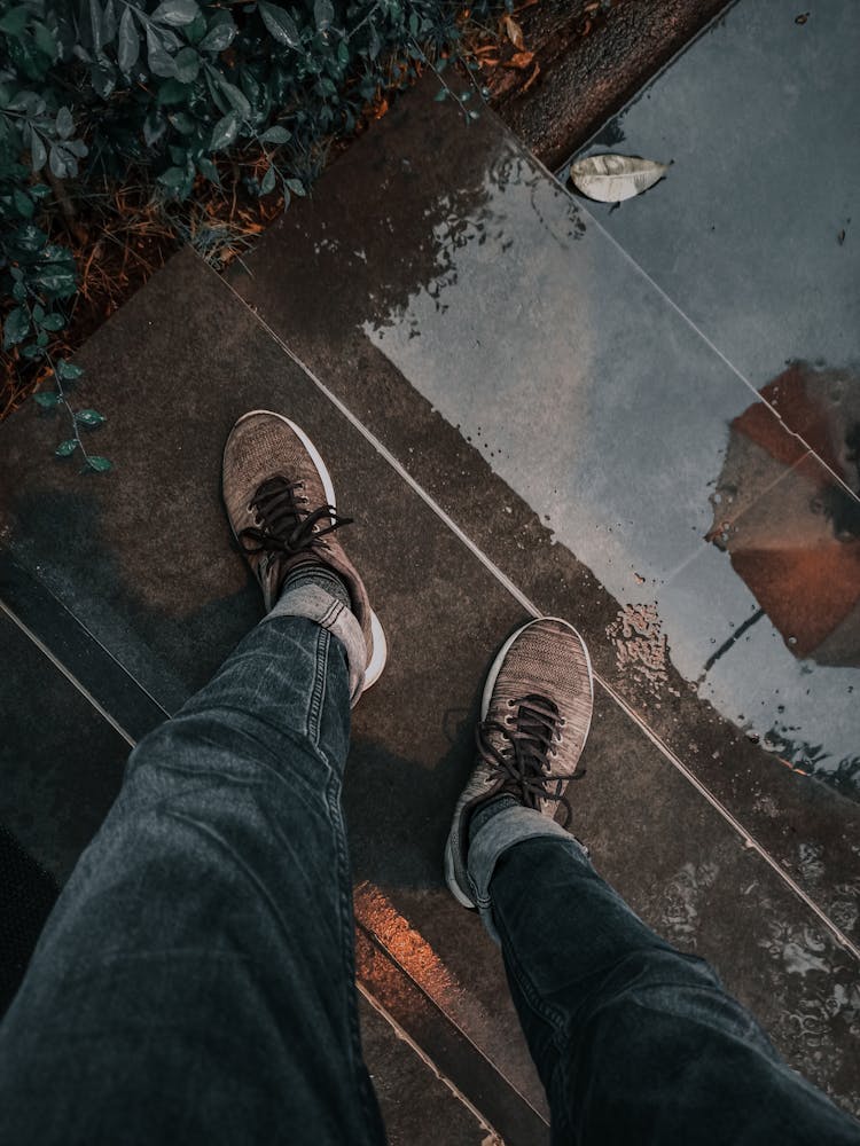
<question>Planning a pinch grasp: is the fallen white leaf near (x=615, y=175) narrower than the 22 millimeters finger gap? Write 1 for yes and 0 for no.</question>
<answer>0</answer>
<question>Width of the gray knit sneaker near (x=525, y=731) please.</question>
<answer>Somewhere near 107 millimeters.</answer>
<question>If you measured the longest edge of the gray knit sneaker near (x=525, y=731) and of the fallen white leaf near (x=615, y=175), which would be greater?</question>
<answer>Larger one: the gray knit sneaker.</answer>
